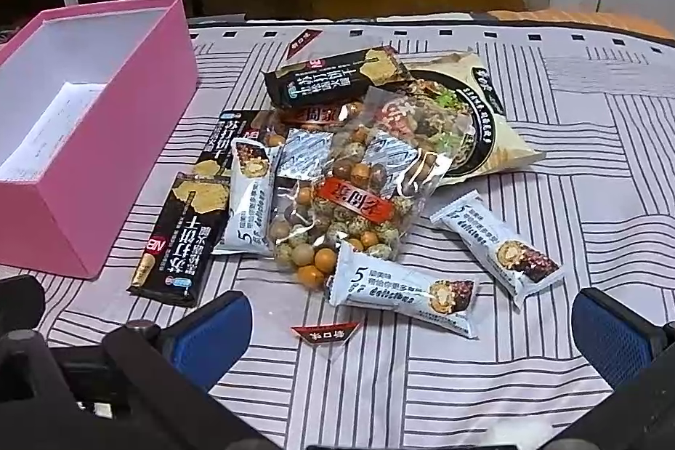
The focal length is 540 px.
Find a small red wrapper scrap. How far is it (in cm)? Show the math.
Pixel: (326, 334)
Opposite edges: (297, 336), (355, 331)
Size in pixels = sqrt((355 - 297)^2 + (336 - 331)^2) = 58 px
True size ≈ 3.8 cm
Distance = focal length * true size / size in pixels = 540 * 3.8 / 58 = 35.4 cm
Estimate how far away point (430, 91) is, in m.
0.474
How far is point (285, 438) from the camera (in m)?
0.297
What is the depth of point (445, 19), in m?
0.679
